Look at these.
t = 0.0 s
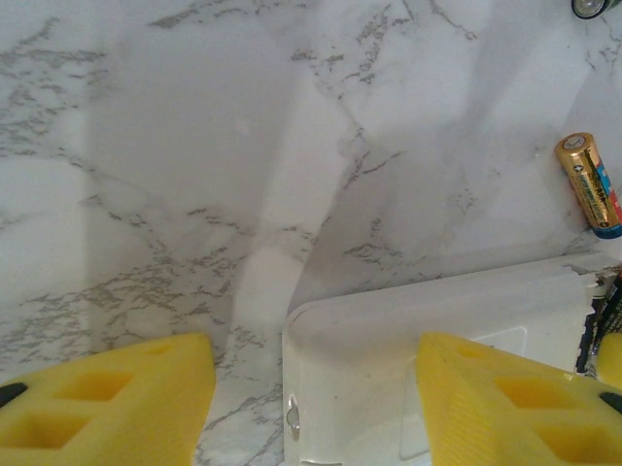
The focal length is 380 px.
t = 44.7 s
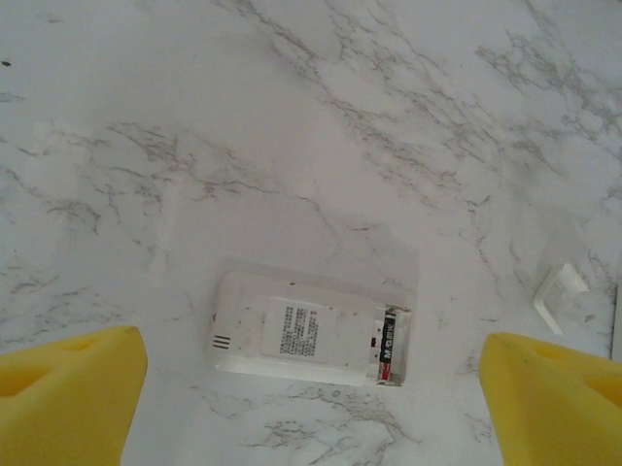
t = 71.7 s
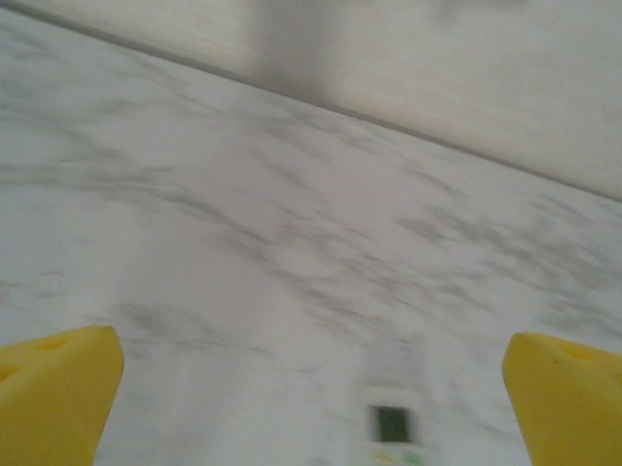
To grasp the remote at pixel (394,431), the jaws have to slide right.
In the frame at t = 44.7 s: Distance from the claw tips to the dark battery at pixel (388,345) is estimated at 16 cm.
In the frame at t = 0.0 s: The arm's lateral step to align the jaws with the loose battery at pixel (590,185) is 9 cm to the right.
